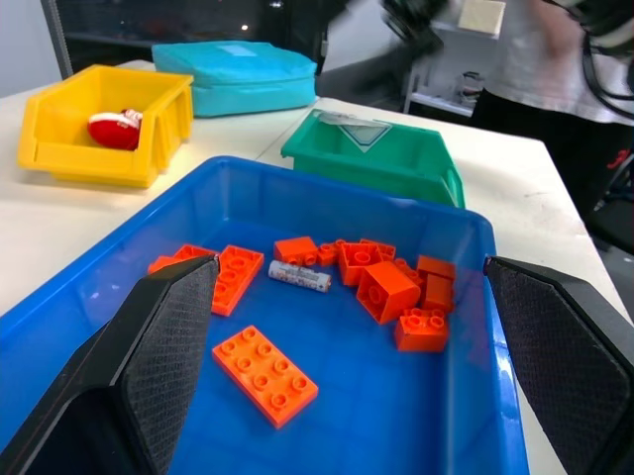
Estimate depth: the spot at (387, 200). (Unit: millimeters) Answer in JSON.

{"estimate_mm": 314}

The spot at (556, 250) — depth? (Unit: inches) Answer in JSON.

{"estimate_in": 15.8}

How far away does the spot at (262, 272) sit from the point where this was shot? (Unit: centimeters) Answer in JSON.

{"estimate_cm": 30.4}

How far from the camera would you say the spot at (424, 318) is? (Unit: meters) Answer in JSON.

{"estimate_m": 0.261}

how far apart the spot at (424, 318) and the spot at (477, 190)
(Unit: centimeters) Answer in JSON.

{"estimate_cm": 29.7}

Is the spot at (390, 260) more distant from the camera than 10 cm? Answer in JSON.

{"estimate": true}

